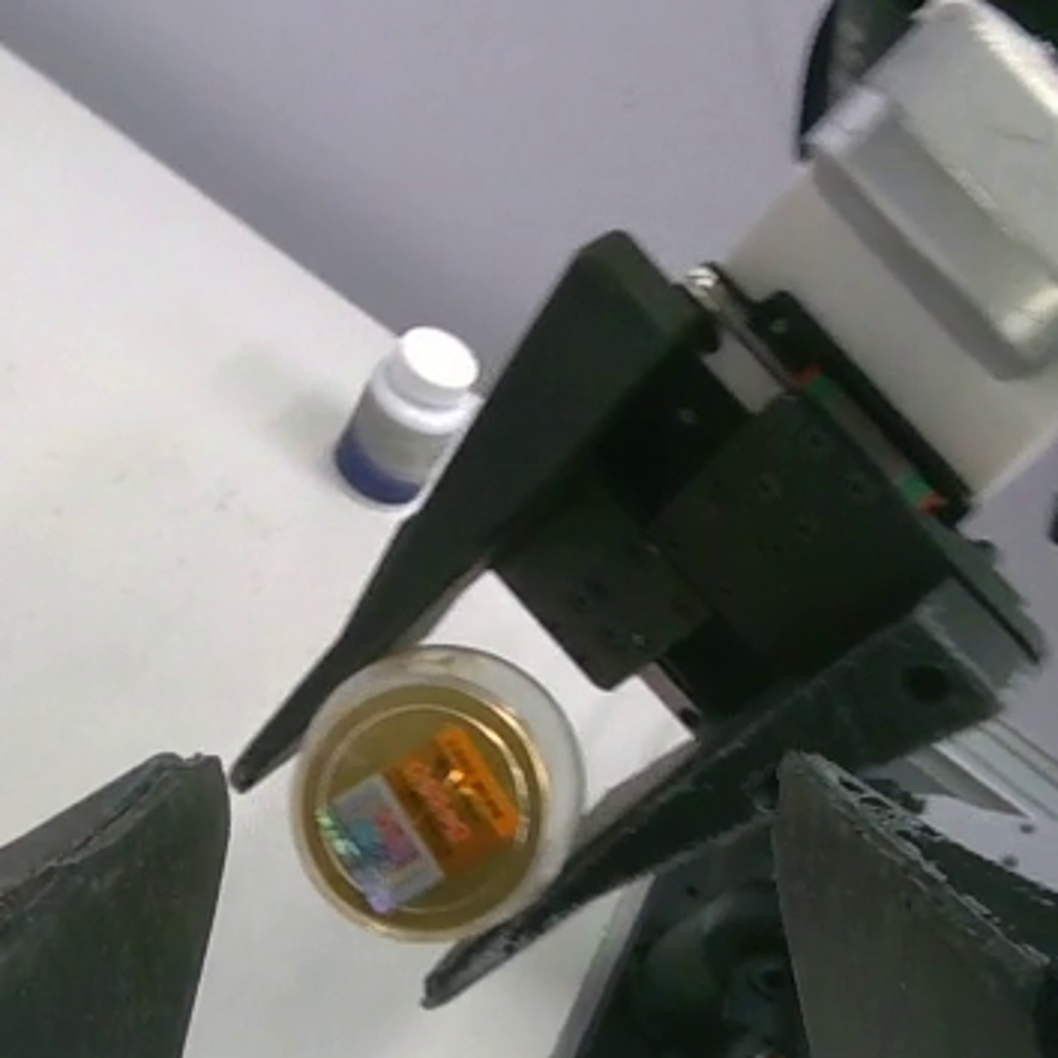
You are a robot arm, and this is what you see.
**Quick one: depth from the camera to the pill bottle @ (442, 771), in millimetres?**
173 mm

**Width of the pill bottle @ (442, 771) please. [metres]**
0.043 m

